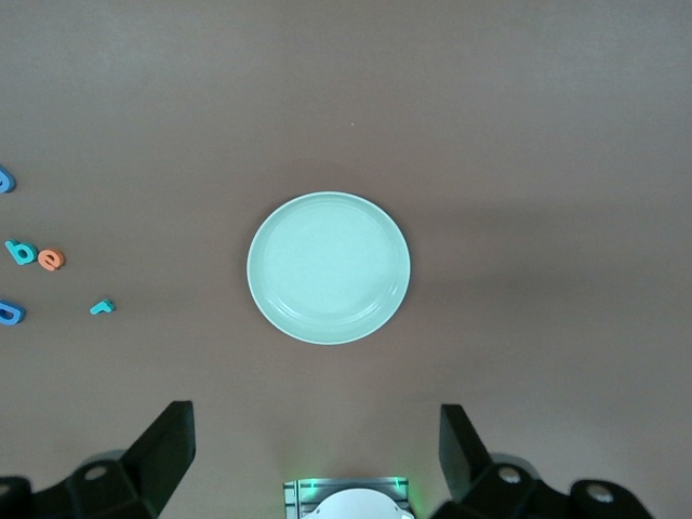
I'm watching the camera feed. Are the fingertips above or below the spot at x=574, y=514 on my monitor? The fingertips appear above the spot at x=574, y=514 in the 2D image.
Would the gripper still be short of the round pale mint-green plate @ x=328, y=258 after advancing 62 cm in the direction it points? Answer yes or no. No.
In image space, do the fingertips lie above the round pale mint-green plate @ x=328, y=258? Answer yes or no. No.
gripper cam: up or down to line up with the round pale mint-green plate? That's a move up.
